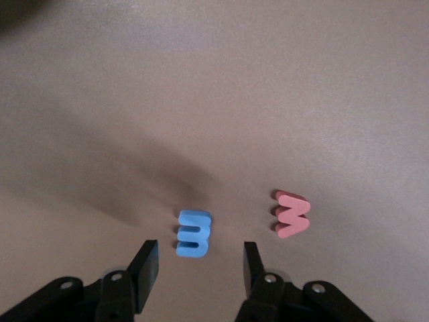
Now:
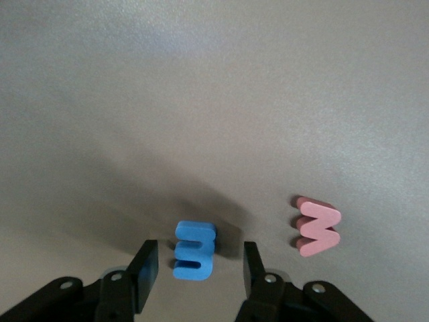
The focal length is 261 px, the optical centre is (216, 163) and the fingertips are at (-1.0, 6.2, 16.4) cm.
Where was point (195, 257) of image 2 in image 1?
[194, 239]
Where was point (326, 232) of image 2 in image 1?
[299, 219]
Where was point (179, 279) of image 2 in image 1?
[181, 256]
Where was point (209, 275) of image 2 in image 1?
[205, 253]
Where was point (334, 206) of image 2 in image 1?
[305, 198]
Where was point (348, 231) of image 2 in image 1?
[316, 217]
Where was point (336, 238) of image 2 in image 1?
[306, 223]
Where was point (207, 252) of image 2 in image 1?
[204, 235]
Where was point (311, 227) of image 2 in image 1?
[287, 215]
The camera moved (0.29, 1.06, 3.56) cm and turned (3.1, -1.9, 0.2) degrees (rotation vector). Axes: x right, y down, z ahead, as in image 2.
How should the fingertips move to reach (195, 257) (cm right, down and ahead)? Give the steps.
In image 1: (194, 239)
Lens distortion: small
With the camera's turn undone = (194, 239) rotated by (-3.1, 1.9, -0.2) degrees = (203, 254)
Parallax in x = 203 - 195 = 8 px, too small to triangulate
Depth ≈ 15.6 cm
Right of the camera = (x - centre x) · depth / focal length = (195 - 216) · 15.6 / 261 = -1.3 cm
Down from the camera = (y - centre y) · depth / focal length = (257 - 163) · 15.6 / 261 = 5.6 cm
From the fingertips = (right, down, depth) - fingertips = (-1.3, 5.6, 15.6) - (-1.0, 6.2, 16.4) = (-0.3, -0.6, -0.8) cm
Between the fingers? yes
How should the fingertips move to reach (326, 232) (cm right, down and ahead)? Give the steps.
In image 1: (299, 219)
Lens distortion: small
With the camera's turn undone = (299, 219) rotated by (-3.1, 1.9, -0.2) degrees = (310, 234)
Parallax in x = 310 - 326 = -16 px
Pixels from centre = 310 - 216 = 94 px
Depth = (focal length · move right - pixels from centre · move ahead) / parallax = (261 · 0.29 - 94 · 3.56) / (-16) = (75.69 - 334.64) / (-16) = -258.95 / (-16) = 16.2 cm
Right of the camera = (x - centre x) · depth / focal length = (326 - 216) · 16.2 / 261 = 6.8 cm
Down from the camera = (y - centre y) · depth / focal length = (232 - 163) · 16.2 / 261 = 4.3 cm
From the fingertips = (right, down, depth) - fingertips = (6.8, 4.3, 16.2) - (-1.0, 6.2, 16.4) = (7.8, -1.9, -0.2) cm
Between the fingers? no
